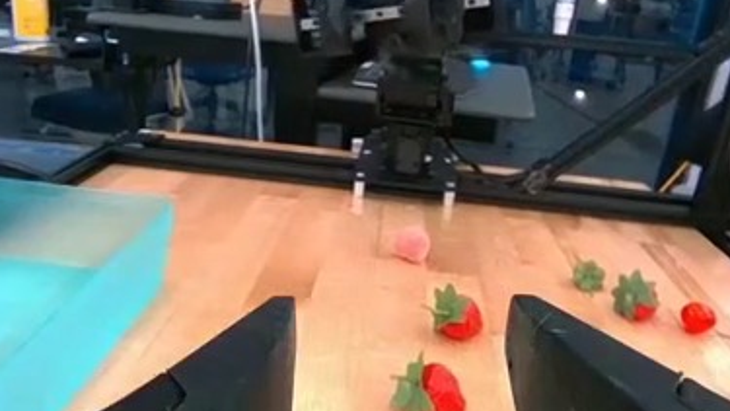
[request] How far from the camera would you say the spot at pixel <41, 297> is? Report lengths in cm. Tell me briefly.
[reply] The distance between the lens and the spot at pixel <41, 297> is 46.5cm.
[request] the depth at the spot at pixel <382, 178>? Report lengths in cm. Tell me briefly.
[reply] The distance between the lens and the spot at pixel <382, 178> is 77.0cm.
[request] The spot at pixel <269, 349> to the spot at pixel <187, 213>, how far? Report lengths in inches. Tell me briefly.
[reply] The straight-line distance between the spot at pixel <269, 349> and the spot at pixel <187, 213> is 23.4in.
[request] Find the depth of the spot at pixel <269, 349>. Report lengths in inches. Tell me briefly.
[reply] Along the camera's viewing axis, the spot at pixel <269, 349> is 3.3in out.
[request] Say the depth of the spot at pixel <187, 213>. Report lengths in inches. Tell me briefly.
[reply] Seen from the camera, the spot at pixel <187, 213> lies at a depth of 25.7in.
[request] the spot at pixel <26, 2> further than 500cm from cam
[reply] No
